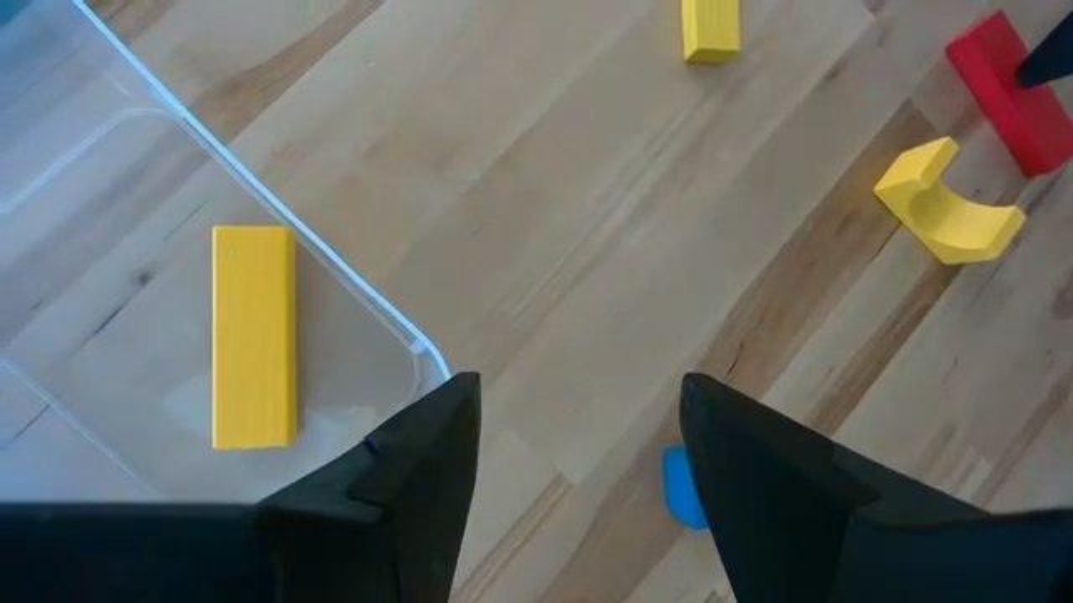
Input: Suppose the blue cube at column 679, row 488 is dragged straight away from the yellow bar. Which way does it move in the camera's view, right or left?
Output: Right.
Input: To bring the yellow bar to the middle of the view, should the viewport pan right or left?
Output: Left.
